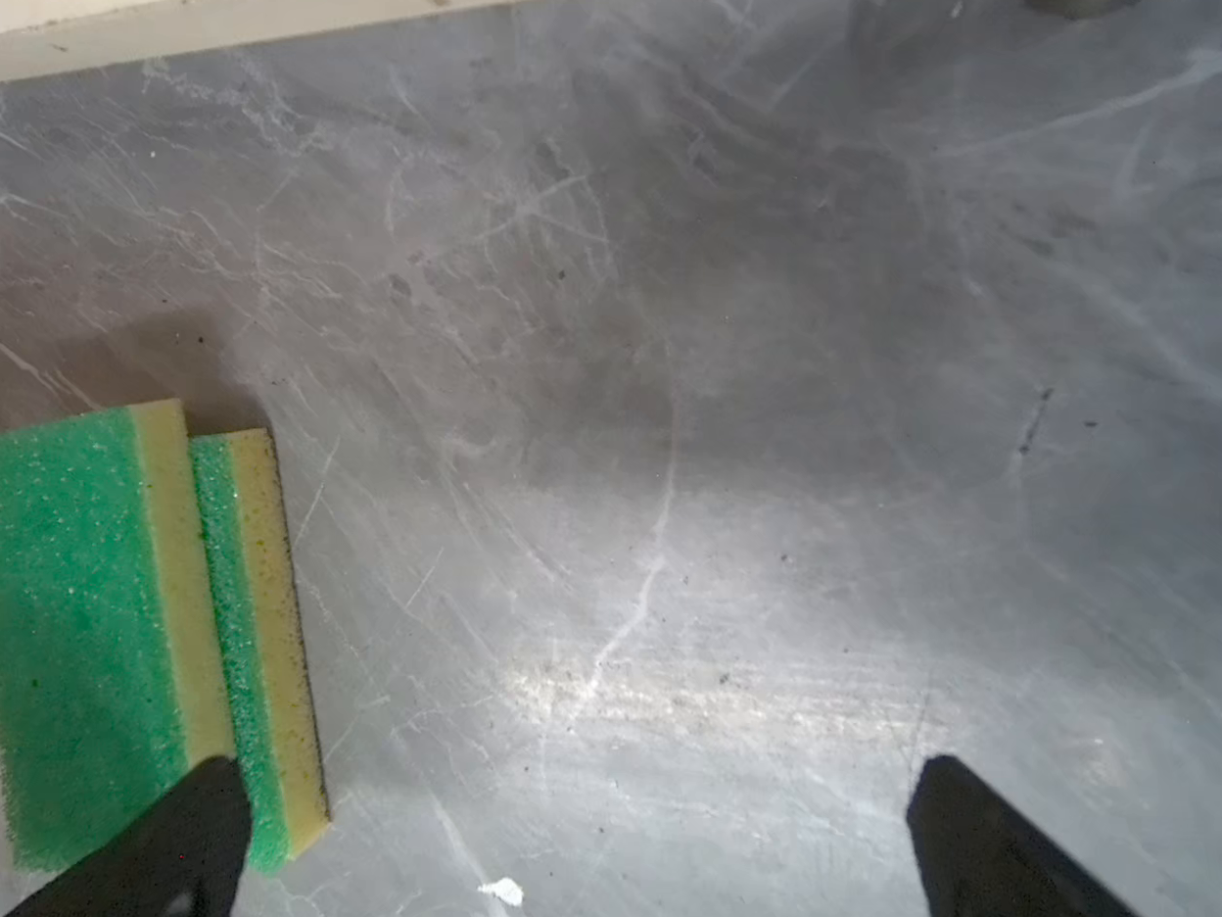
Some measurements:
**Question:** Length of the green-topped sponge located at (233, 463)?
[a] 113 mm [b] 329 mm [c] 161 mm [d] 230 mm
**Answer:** a

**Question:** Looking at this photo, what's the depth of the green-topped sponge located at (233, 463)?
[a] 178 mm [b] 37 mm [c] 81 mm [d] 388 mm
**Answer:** a

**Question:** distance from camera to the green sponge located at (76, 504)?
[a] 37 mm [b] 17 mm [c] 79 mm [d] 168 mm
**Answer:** d

